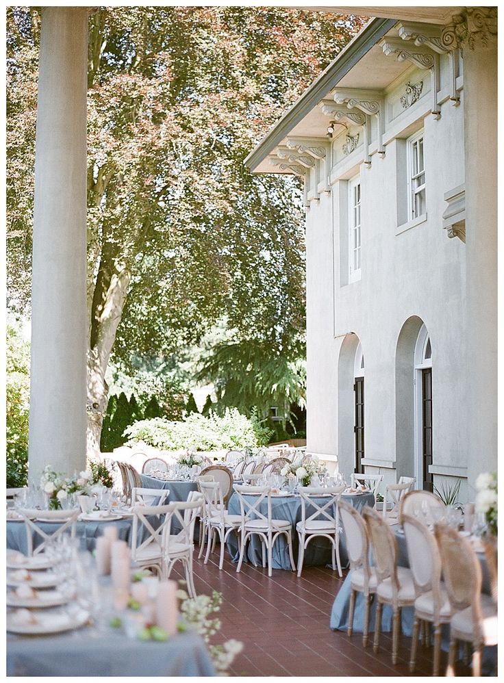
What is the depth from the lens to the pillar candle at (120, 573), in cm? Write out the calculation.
Edge pixels: (121, 558), (120, 588)
True size across the view ≈ 14.7 cm
Size in the image = √((121 - 120)² + (588 - 558)²) = 30 px
Focal length ≈ 830 px
Distance from the camera = focal length · true size / size in the image = 830 · 14.7 / 30 = 406.7 cm
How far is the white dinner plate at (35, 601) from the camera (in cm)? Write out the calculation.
Edge pixels: (6, 601), (70, 598)
True size across the view ≈ 32.4 cm
Size in the image = √((70 - 6)² + (601 - 598)²) = 64 px
Distance from the camera = focal length · true size / size in the image = 830 · 32.4 / 64 = 420.2 cm
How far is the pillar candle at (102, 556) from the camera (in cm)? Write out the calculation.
Edge pixels: (102, 536), (102, 575)
True size across the view ≈ 20.7 cm
Size in the image = 575 - 536 = 39 px
Distance from the camera = focal length · true size / size in the image = 830 · 20.7 / 39 = 440.5 cm
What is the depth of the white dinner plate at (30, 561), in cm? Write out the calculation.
Edge pixels: (6, 559), (53, 561)
True size across the view ≈ 28.6 cm
Size in the image = √((53 - 6)² + (561 - 559)²) = 47 px
Distance from the camera = focal length · true size / size in the image = 830 · 28.6 / 47 = 505.1 cm
